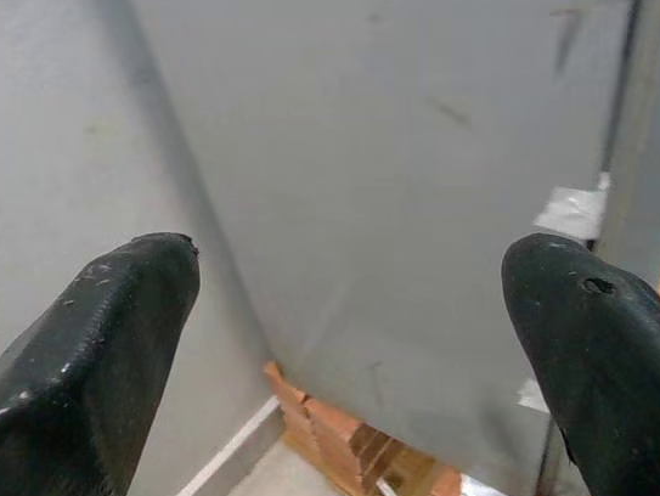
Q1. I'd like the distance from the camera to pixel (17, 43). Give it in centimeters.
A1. I'd estimate 47.6 centimeters.

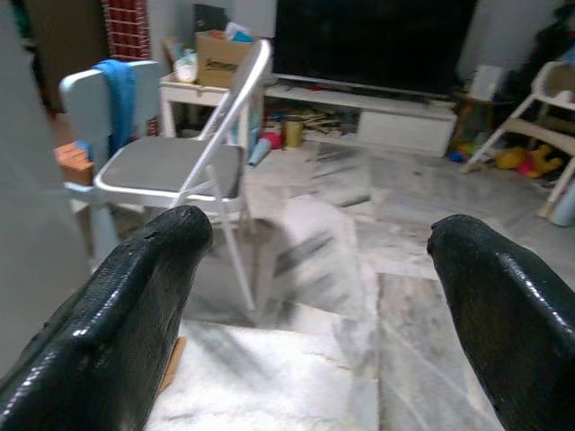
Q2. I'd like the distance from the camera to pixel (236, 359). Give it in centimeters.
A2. I'd estimate 98.5 centimeters.

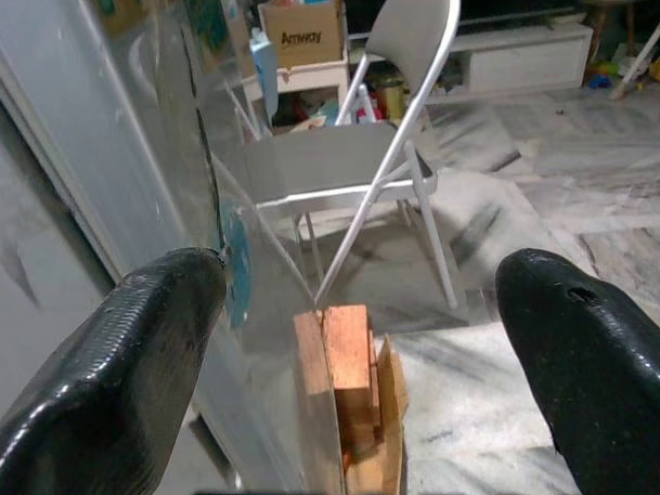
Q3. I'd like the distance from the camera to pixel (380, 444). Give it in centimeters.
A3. I'd estimate 86.5 centimeters.

